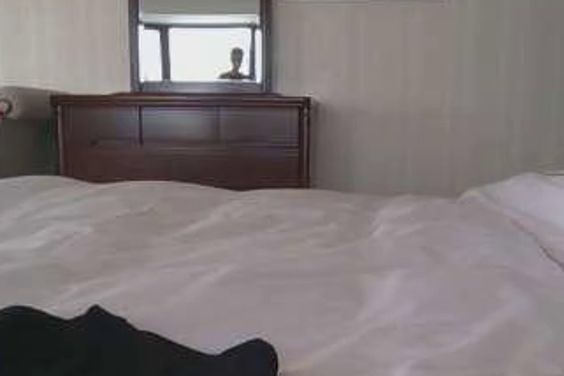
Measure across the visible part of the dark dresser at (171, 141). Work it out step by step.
Actual size ~ 111.8 cm
Edges: (58, 141), (308, 141)
Size in pixels = 308 - 58 = 250 px
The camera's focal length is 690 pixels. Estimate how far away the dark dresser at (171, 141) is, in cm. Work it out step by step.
Distance from the camera = focal length * actual size / size in pixels = 690 * 111.8 / 250 = 308.6 cm
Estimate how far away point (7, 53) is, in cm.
345.3
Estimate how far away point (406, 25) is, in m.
3.363
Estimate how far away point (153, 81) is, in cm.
341.7
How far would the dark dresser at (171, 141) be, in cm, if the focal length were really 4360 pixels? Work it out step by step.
Distance from the camera = focal length * actual size / size in pixels = 4360 * 111.8 / 250 = 1949.8 cm
